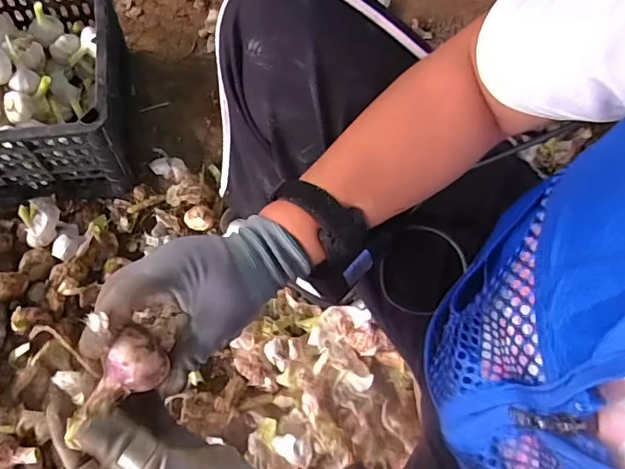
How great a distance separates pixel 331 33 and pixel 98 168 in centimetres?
42.9

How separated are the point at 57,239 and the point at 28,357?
0.178m

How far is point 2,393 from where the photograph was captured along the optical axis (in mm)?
556

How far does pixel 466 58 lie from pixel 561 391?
227 millimetres

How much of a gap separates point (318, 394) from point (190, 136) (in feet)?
1.530

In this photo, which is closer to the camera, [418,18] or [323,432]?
[323,432]

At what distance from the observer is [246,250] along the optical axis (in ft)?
1.145

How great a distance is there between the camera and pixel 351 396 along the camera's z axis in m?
0.661

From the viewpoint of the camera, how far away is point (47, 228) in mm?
674

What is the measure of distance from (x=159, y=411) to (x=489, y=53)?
13.55 inches

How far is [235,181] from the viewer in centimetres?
60.3

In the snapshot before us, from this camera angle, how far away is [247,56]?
16.20 inches

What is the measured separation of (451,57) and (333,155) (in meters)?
0.106

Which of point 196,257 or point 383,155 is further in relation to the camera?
point 383,155

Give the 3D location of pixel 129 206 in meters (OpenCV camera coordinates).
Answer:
(-0.303, -0.046, 0.752)

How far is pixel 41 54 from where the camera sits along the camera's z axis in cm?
66.4

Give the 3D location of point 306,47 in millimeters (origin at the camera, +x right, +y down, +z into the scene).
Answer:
(-8, -153, 395)

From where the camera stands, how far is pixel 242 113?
1.516 feet

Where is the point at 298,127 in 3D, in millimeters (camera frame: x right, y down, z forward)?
(-15, -93, 420)

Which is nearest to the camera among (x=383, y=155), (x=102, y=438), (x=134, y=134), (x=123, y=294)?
(x=102, y=438)

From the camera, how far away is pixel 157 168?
2.510 feet

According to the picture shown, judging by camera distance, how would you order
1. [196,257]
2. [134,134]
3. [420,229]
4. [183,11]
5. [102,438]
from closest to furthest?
[102,438]
[196,257]
[420,229]
[134,134]
[183,11]

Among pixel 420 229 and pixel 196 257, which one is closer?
pixel 196 257
